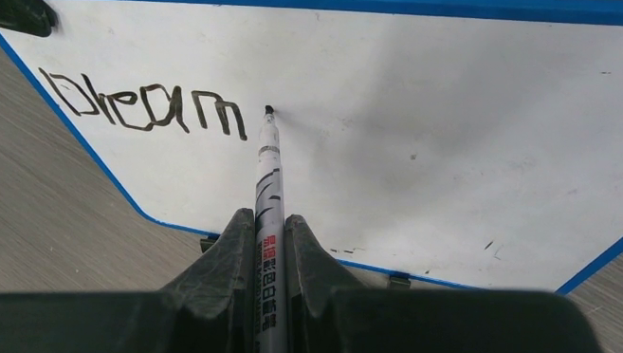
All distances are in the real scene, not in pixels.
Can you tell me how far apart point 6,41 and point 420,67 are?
184 millimetres

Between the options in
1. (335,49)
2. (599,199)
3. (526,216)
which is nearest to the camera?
(335,49)

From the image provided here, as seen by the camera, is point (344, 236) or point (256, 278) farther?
point (344, 236)

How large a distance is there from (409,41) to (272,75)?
0.05 meters

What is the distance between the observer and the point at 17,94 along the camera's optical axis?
0.37m

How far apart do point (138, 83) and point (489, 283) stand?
0.24 meters

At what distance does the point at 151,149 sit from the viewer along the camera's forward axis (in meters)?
0.23

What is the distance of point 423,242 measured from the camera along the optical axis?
0.25 meters

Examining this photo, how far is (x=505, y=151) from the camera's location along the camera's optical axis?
0.17 metres

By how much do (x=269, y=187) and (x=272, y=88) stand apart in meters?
0.05

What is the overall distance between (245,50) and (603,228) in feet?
0.59

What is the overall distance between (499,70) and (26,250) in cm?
44.0

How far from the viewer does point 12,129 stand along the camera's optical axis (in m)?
0.38

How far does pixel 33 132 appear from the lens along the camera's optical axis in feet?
1.22

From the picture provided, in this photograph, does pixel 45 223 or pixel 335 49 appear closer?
pixel 335 49

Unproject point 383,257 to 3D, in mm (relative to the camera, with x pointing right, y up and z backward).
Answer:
(48, -54, -281)

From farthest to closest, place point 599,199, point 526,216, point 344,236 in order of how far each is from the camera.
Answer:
1. point 344,236
2. point 526,216
3. point 599,199

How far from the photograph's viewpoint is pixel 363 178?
21.0 cm

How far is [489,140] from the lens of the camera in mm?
168

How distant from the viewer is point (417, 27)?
0.13m

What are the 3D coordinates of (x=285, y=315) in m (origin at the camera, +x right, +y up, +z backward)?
(-0.006, -0.033, -0.099)

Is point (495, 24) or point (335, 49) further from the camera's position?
point (335, 49)

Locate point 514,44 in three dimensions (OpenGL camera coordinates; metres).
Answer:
(0.061, 0.040, -0.129)
